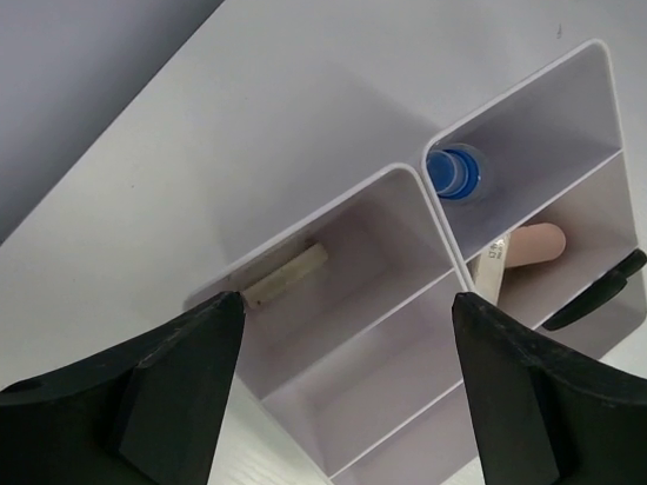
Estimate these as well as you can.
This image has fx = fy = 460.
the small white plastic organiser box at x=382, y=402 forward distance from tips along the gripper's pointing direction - 0.007 m.
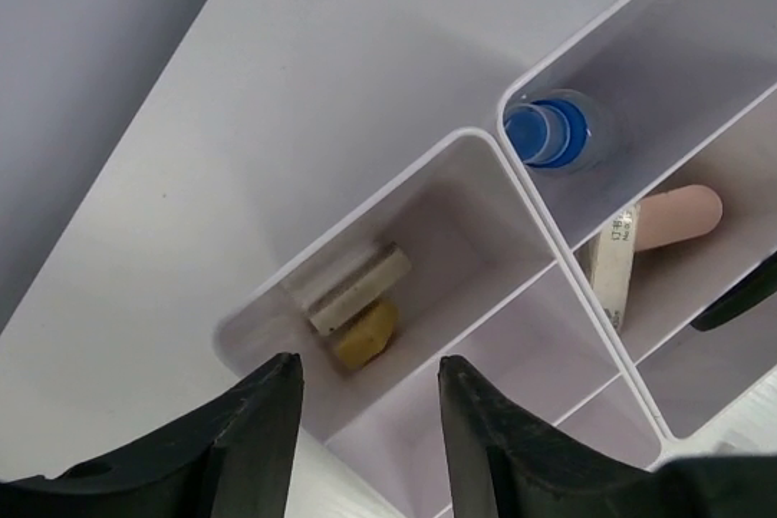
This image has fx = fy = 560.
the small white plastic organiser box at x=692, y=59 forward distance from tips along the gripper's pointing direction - 0.109 m.
